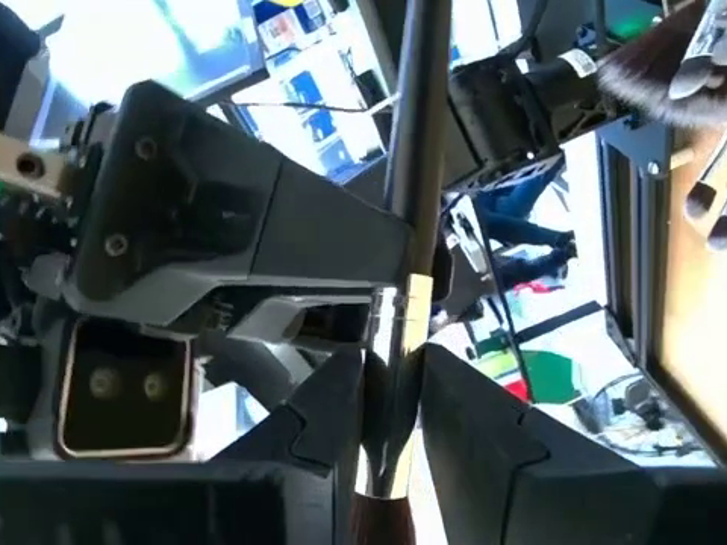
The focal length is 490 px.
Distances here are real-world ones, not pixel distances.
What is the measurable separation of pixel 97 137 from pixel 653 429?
318.2 centimetres

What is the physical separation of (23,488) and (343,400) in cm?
4.6

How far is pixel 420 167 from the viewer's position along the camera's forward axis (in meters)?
0.100

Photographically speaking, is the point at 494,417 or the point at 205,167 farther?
the point at 205,167

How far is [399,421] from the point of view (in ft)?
0.306

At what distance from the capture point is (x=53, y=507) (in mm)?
34

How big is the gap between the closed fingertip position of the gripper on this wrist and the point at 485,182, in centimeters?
27.8

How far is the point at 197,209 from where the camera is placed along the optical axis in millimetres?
119

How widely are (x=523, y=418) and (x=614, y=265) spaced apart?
0.553 meters

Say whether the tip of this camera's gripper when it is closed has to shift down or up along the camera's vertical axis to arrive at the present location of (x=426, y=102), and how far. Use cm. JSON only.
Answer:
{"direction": "up", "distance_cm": 5.5}

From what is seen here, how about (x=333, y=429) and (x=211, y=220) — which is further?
(x=211, y=220)

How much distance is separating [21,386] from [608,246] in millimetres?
552

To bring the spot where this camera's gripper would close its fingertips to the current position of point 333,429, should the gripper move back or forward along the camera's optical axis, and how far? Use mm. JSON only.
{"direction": "back", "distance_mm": 44}

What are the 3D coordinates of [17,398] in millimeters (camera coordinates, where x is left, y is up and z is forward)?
(101, -37, 139)

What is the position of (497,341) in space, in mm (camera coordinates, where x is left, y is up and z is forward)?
(-763, -394, 2822)

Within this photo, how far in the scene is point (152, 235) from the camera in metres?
0.118

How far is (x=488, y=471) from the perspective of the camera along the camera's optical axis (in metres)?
0.064

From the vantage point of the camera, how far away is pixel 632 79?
160mm

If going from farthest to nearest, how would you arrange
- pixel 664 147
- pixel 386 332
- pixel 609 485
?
pixel 664 147
pixel 386 332
pixel 609 485

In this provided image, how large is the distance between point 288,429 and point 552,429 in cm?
3.5

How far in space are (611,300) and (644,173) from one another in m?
0.243

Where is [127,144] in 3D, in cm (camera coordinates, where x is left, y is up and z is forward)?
(5.4, 2.9, 11.1)

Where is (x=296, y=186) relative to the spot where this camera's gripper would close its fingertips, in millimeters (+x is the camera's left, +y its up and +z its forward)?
(22, 40, 2)

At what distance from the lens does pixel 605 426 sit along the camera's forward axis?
2826 mm

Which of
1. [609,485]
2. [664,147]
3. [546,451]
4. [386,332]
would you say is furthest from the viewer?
[664,147]

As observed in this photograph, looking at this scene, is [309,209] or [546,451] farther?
[309,209]

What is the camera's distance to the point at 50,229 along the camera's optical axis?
0.128 m
